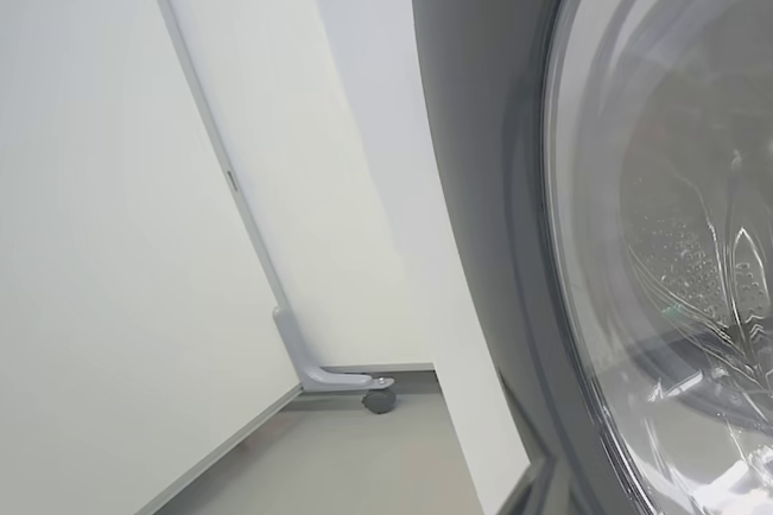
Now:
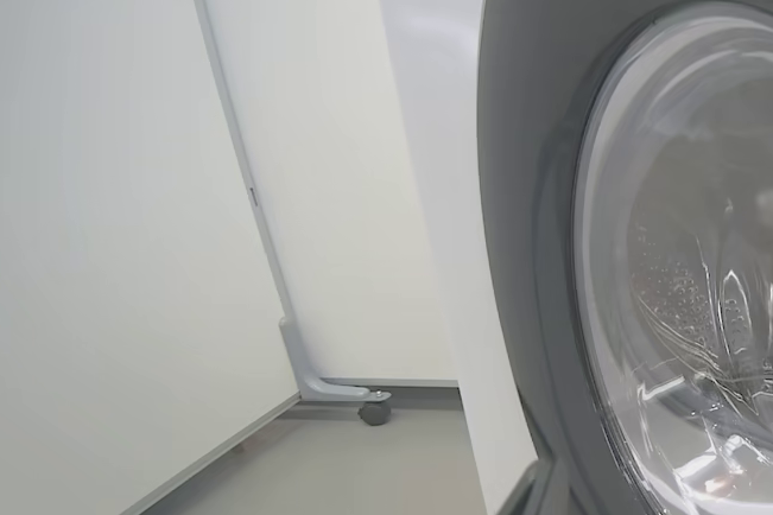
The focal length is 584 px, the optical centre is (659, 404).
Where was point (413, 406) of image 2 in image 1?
[418, 391]
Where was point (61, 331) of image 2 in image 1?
[37, 341]
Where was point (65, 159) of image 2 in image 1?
[21, 156]
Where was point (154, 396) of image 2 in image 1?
[147, 400]
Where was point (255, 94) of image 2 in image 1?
[221, 69]
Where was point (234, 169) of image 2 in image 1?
[207, 152]
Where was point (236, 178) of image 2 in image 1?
[211, 162]
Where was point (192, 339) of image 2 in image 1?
[181, 338]
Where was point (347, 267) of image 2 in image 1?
[336, 250]
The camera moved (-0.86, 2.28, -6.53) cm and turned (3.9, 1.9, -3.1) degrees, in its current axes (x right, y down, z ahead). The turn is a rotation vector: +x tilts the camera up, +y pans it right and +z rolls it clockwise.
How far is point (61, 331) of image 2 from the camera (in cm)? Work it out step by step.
Match in image 1: (37, 341)
Lens distortion: too large to triangulate
Estimated depth ≈ 78.1 cm
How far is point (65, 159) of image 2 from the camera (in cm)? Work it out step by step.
Match in image 1: (21, 156)
Lens distortion: too large to triangulate
Estimated depth ≈ 76.7 cm
